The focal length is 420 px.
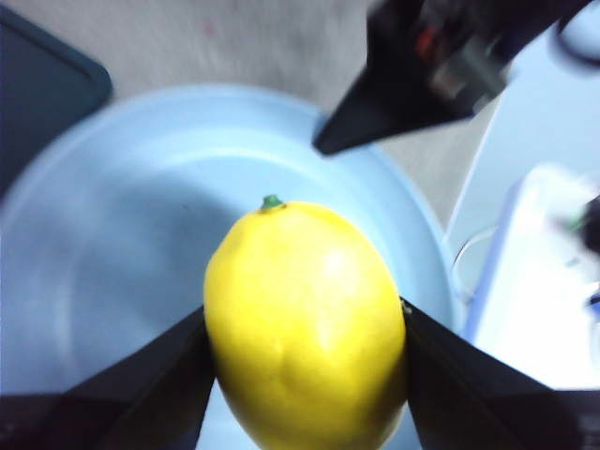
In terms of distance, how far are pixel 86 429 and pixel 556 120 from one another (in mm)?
468

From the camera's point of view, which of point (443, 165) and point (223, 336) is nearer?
point (223, 336)

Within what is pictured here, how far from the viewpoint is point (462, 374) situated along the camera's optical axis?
0.086m

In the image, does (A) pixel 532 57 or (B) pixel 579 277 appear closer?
(B) pixel 579 277

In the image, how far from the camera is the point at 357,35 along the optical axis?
15.63 inches

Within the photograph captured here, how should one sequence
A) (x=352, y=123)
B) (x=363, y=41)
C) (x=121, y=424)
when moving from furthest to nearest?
1. (x=363, y=41)
2. (x=352, y=123)
3. (x=121, y=424)

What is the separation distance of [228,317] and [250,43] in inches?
12.72

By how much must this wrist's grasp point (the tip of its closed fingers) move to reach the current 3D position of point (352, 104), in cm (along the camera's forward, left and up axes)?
(7.4, -2.2, 8.6)

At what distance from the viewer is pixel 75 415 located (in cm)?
6.1

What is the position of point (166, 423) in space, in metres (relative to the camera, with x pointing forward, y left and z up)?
(0.090, 0.029, -0.041)

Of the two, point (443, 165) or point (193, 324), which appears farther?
point (443, 165)

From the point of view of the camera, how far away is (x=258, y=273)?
0.320 feet

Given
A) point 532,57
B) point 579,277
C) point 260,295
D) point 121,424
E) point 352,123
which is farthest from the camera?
point 532,57

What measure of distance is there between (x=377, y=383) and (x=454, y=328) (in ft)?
0.777

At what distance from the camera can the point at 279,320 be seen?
9.3cm

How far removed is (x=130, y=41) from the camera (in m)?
0.342

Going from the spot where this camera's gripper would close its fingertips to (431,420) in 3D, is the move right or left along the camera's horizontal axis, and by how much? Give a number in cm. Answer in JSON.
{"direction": "right", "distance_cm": 2.9}

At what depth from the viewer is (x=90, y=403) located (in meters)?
0.065

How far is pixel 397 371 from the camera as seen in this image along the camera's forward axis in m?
0.104

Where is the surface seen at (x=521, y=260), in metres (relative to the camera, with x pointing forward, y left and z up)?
(0.339, -0.170, -0.027)

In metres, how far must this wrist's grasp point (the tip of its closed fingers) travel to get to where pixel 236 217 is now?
0.157

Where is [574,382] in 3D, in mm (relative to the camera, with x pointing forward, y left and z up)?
(309, -193, -113)

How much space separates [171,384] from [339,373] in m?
0.036

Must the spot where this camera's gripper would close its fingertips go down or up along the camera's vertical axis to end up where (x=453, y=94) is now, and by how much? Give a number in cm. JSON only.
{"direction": "up", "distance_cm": 8.4}

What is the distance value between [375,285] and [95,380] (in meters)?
0.063

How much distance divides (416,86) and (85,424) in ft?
0.587

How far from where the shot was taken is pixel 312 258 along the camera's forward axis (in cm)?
9.8
